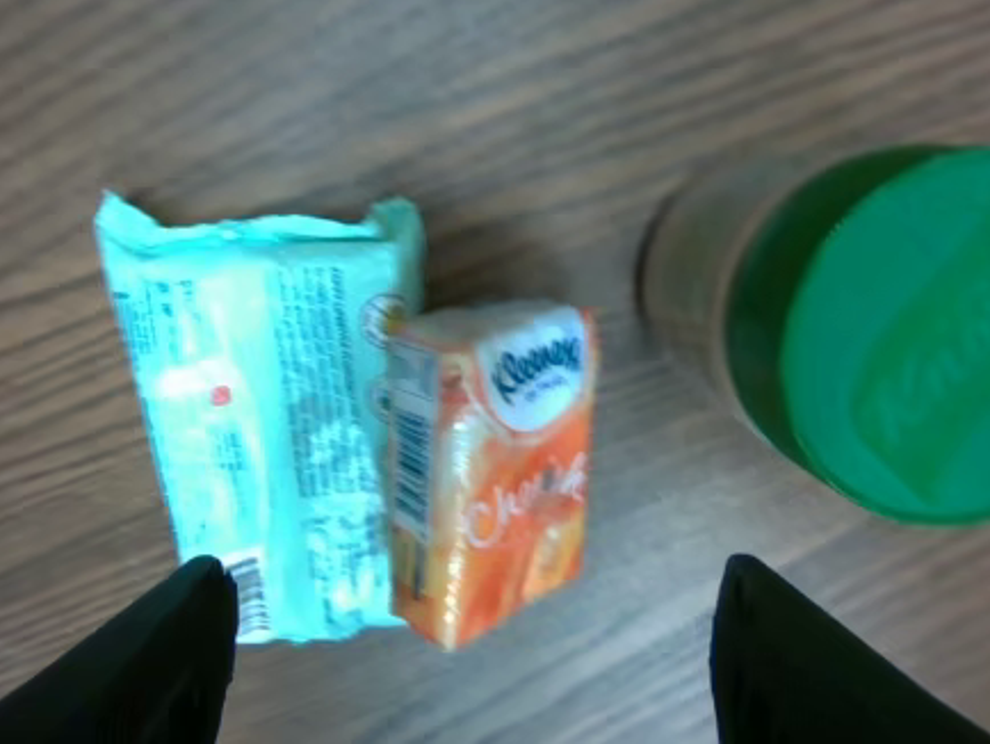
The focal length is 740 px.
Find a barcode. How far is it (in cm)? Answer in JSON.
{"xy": [411, 425], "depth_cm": 16.7}
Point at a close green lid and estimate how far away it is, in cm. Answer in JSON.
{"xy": [970, 325], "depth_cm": 12.3}
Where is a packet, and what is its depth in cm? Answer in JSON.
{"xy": [261, 302], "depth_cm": 17.2}
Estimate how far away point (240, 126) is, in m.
0.189
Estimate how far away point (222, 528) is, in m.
0.189
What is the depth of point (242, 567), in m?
0.194
